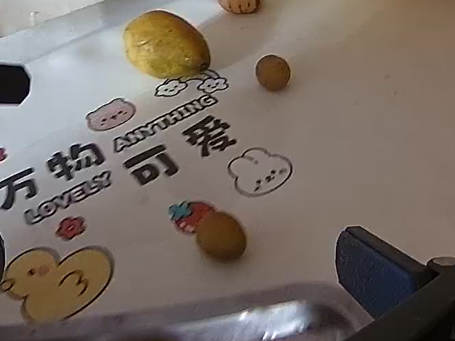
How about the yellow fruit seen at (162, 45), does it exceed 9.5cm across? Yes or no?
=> No
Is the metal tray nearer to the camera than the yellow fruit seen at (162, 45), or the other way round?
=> metal tray
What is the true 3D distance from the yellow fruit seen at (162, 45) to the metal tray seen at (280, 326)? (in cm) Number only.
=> 23.8
